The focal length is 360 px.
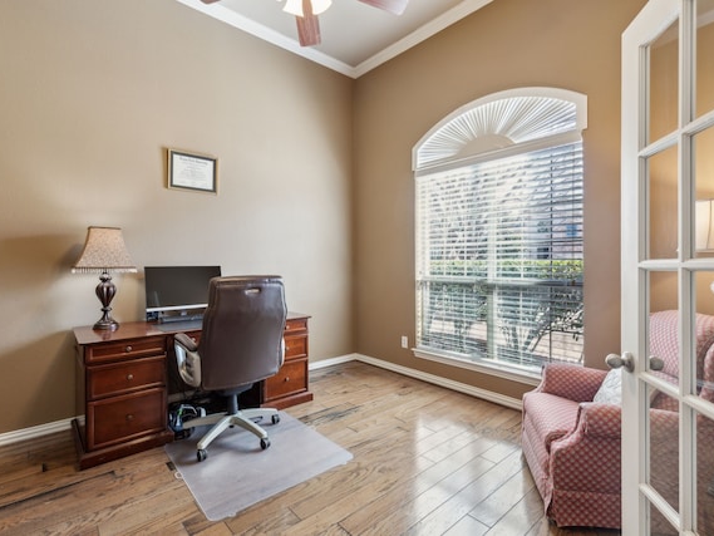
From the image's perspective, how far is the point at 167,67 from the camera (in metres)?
2.93

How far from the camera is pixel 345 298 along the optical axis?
13.6 feet

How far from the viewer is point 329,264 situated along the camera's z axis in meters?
4.01

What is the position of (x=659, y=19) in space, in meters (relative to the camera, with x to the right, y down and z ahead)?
(0.87, -0.71, 1.00)

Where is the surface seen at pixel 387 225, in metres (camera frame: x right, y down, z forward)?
(0.33, -0.46, 3.84)

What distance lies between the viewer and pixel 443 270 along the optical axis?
3.37m

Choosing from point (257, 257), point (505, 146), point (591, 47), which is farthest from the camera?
point (257, 257)

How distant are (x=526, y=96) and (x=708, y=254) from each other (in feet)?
7.47

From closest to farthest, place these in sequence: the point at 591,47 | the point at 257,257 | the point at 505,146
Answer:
the point at 591,47
the point at 505,146
the point at 257,257

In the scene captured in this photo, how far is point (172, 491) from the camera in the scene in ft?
6.13

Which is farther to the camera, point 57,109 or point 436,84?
point 436,84

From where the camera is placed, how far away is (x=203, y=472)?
2023mm

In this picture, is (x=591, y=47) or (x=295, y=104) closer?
(x=591, y=47)

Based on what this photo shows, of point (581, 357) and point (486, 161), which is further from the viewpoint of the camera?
point (486, 161)

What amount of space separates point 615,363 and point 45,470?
9.56 ft

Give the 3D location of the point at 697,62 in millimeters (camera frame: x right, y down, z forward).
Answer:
(837, -506, 852)

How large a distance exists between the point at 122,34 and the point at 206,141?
0.89 meters

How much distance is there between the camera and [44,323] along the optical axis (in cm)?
245

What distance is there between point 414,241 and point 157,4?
292cm

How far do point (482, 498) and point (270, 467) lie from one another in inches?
45.7

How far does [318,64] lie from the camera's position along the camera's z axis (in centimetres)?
385

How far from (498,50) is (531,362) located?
2491 mm

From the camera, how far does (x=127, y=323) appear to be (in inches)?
107
